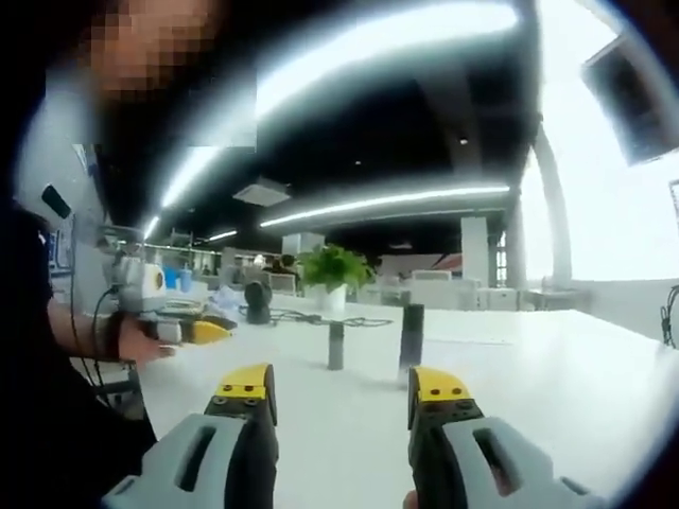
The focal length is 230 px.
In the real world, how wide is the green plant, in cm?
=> About 19.5 centimeters.
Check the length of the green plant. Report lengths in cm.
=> It comes to about 29.7 centimeters.
